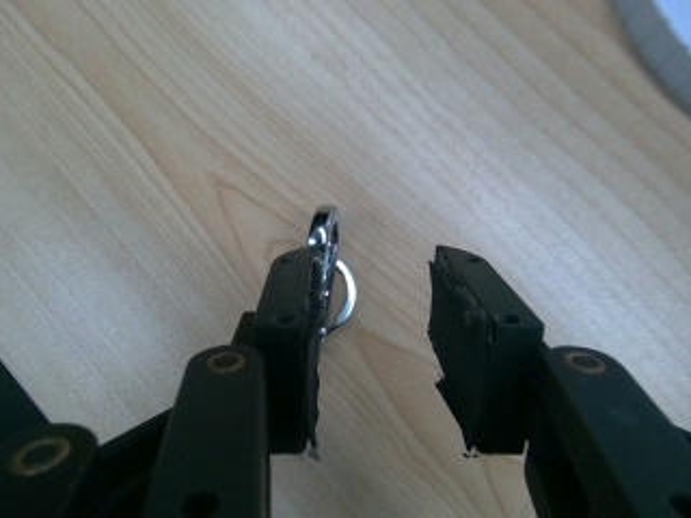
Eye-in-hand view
1. Please verify whether the lens is less than 20 inches from the spot at pixel (91, 180). Answer yes or no.
yes
2. Depth estimate for the spot at pixel (253, 210), please. In inches, please. No need to be exact. Answer in a sentence.
The spot at pixel (253, 210) appears at a camera distance of 6 inches.
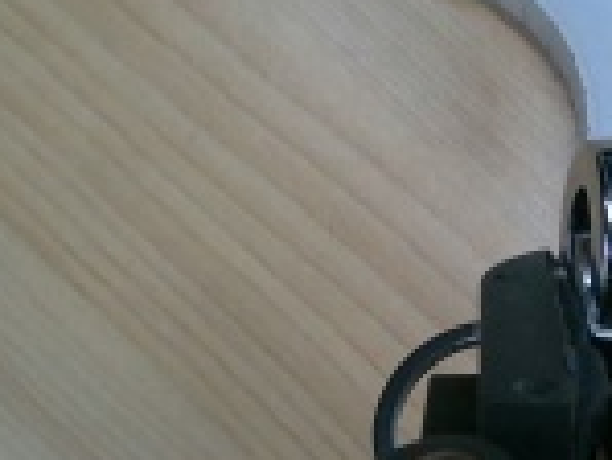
3. Please verify whether the lens is less than 20 inches from the spot at pixel (281, 277). Answer yes or no.
yes
4. Depth estimate for the spot at pixel (425, 2), please. In inches, please. No need to be exact. Answer in a sentence.
The spot at pixel (425, 2) appears at a camera distance of 10 inches.
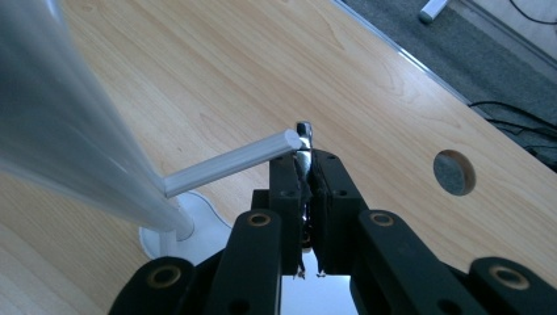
5. Please verify whether the lens is less than 29 inches from the spot at pixel (477, 59). Answer yes or no.
no
6. Depth estimate for the spot at pixel (146, 105), please. In inches, please. No need to be exact. Answer in a sentence.
The spot at pixel (146, 105) appears at a camera distance of 10 inches.
